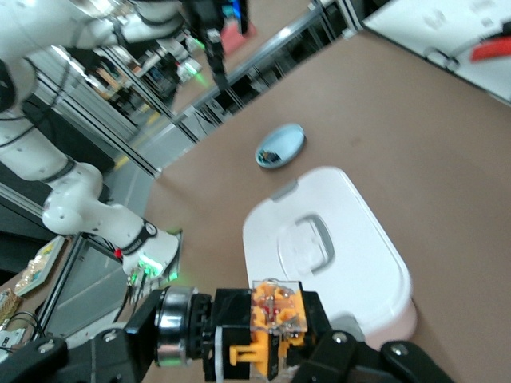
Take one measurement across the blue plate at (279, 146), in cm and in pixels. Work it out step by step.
Actual size ≈ 18.3 cm
Edge pixels: (260, 166), (300, 126)
Size in the image = sqrt((300 - 260)^2 + (166 - 126)^2) = 57 px
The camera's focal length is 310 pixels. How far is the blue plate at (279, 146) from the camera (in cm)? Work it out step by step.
Depth = focal length * actual size / size in the image = 310 * 18.3 / 57 = 99.5 cm
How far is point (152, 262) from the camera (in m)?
0.94
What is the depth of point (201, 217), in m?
1.05
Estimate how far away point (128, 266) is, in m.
0.94
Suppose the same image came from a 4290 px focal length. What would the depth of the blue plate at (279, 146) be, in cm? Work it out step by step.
Depth = focal length * actual size / size in the image = 4290 * 18.3 / 57 = 1377.3 cm
